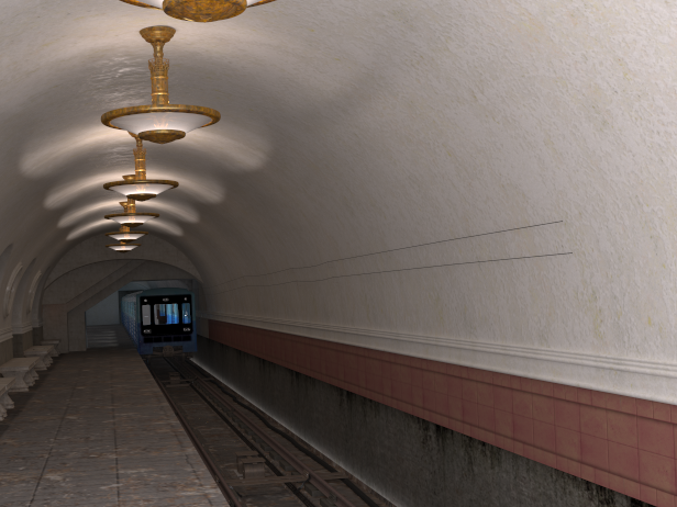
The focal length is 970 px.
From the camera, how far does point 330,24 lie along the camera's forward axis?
7.45 metres

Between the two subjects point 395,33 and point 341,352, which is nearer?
point 395,33

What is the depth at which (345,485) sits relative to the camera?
13759mm

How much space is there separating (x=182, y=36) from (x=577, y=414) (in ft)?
14.8

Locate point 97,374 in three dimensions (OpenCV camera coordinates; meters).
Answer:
(-5.67, 2.85, 22.45)

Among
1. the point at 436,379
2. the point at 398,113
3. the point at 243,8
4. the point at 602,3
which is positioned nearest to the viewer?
the point at 243,8

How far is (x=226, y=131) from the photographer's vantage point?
1232 cm

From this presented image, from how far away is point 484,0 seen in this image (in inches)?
234

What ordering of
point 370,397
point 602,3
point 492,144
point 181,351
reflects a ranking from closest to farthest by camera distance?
1. point 602,3
2. point 492,144
3. point 370,397
4. point 181,351

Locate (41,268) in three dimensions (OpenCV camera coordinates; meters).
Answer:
(-8.22, 0.40, 26.40)

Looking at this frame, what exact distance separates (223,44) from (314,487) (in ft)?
22.7

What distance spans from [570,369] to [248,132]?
231 inches

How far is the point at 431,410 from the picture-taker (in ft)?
34.5

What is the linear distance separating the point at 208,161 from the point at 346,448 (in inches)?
191

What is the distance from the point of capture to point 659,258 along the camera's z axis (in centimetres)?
606

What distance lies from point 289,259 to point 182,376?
18.4 meters

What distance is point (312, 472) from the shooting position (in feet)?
44.7

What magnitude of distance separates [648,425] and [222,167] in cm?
965

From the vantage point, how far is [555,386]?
301 inches

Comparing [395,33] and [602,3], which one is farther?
[395,33]

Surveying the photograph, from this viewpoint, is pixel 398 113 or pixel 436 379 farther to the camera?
pixel 436 379

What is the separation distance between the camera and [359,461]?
13.9 m

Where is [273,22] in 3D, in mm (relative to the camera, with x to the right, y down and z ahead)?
(-523, -1828, 7771)
